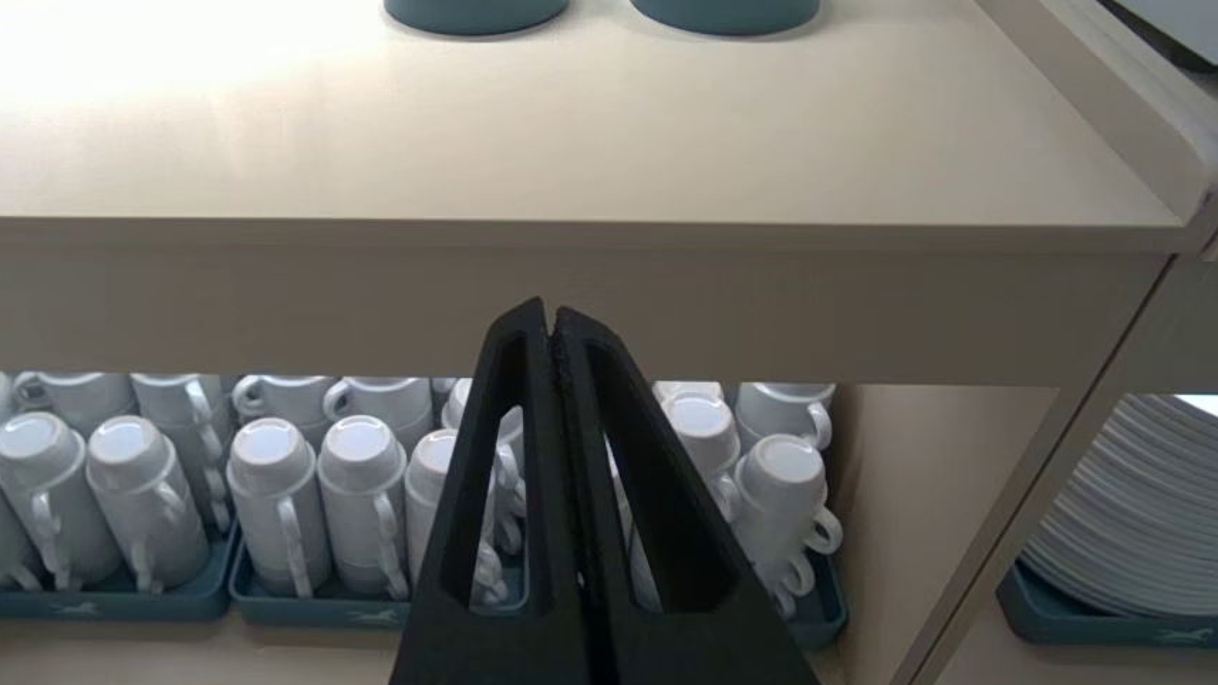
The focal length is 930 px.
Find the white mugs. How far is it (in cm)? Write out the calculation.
Pixel: (128, 491)
Endpoints: (105, 520), (187, 481)
Apparent size = sqrt((187 - 105)^2 + (520 - 481)^2) = 91 px
Physical size ≈ 7.4 cm
Depth = focal length * physical size / apparent size = 930 * 7.4 / 91 = 75.6 cm
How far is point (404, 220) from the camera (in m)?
0.411
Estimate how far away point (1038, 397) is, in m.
0.503
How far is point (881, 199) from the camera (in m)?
0.416
